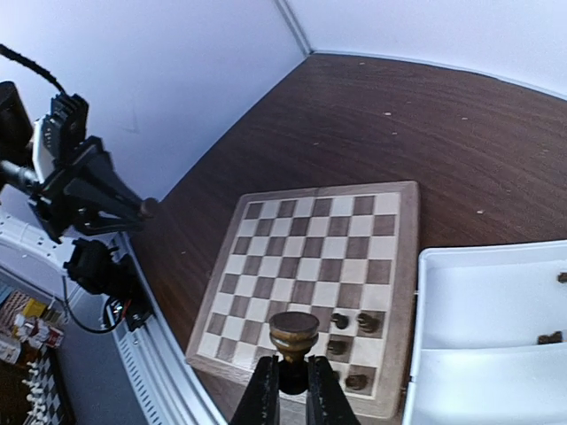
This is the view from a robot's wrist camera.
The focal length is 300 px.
So how far away from us is the point at (84, 267) in this picture? Roughly is fine. Reply in plain English.
In this image, the depth of the point at (84, 267) is roughly 17 in.

Range to the point at (236, 29)? Roughly is fine. Reply in plain English.
The distance from the camera to the point at (236, 29) is 27 in.

For this photo, is the point at (38, 281) or the point at (389, 321) closer to the camera? Reply in plain English.
Between the point at (38, 281) and the point at (389, 321), the one more in the foreground is the point at (389, 321).

is the point at (438, 128) more distant from the lens than the point at (524, 187)
Write 1 for yes and 0 for no.
1

What's the distance to the point at (221, 266) from the camera position? Roughly is fine. Reply in plain English.
Relative to the camera, the point at (221, 266) sits at a depth of 17 in.

How far apart are the point at (236, 29) and the point at (389, 321) in real space, point to point? Roughly is fine. Reply in plain English.
Going straight from the point at (236, 29) to the point at (389, 321) covers 29 in.

Tell me how far it is between the point at (524, 187) and the point at (38, 281). Roughly is fine. Reply in plain English.
The estimated distance from the point at (38, 281) to the point at (524, 187) is 41 in.

